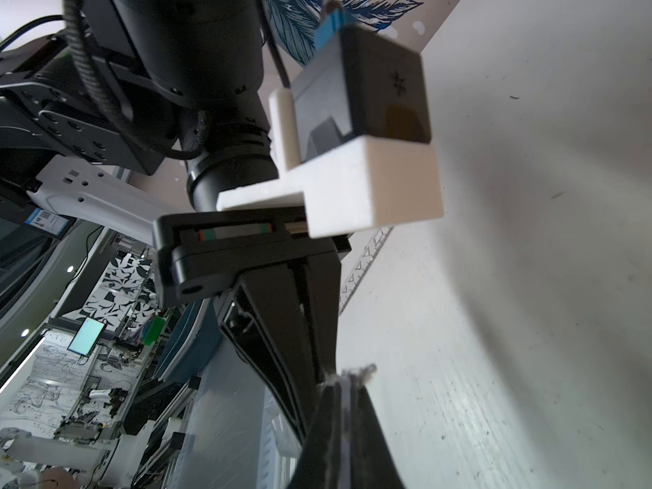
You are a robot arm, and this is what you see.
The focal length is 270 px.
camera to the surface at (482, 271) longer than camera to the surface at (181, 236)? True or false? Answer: True
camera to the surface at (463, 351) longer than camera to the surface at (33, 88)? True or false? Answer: True
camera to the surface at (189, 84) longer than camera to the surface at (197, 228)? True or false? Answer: True
